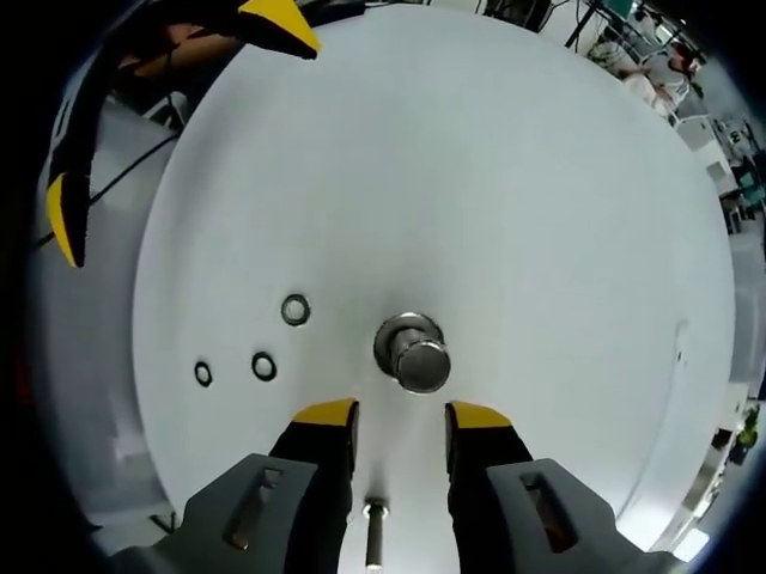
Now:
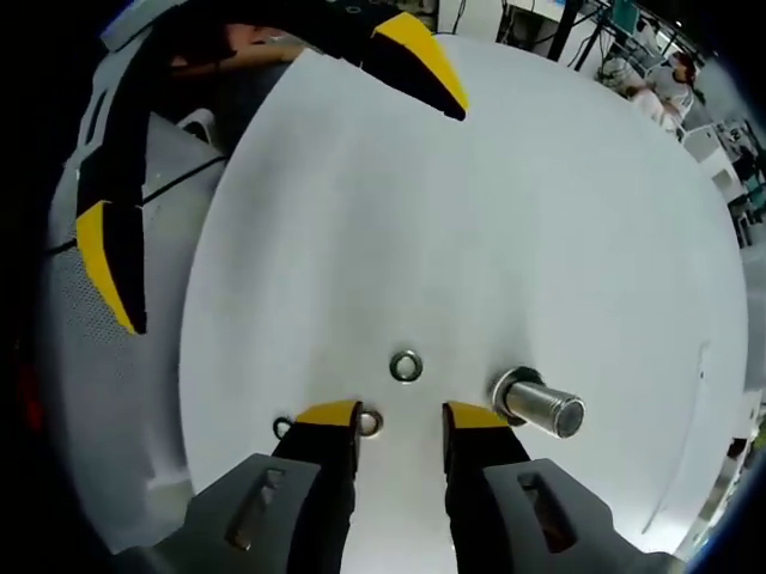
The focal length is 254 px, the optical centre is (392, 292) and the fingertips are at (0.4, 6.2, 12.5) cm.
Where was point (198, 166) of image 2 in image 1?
[154, 147]
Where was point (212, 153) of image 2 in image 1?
[166, 134]
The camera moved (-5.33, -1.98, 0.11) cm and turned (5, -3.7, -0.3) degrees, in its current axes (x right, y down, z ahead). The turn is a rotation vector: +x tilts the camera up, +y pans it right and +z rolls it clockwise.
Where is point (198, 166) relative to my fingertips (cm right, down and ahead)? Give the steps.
In image 1: (154, 147)
Lens distortion: too large to triangulate
Depth by eye ≈ 15.9 cm
Right of the camera ≈ -17.7 cm
Down from the camera ≈ -11.5 cm
Offset = (right, down, depth) - fingertips = (-17.7, -11.5, 15.9) - (0.4, 6.2, 12.5) = (-18.1, -17.7, 3.4) cm
Between the fingers? no
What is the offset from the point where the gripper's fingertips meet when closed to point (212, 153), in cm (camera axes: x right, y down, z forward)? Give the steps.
In image 1: (166, 134)
Lens distortion: too large to triangulate
Depth by eye ≈ 17.1 cm
Right of the camera ≈ -17.3 cm
Down from the camera ≈ -13.4 cm
Offset = (right, down, depth) - fingertips = (-17.3, -13.4, 17.1) - (0.4, 6.2, 12.5) = (-17.7, -19.6, 4.6) cm
Between the fingers? no
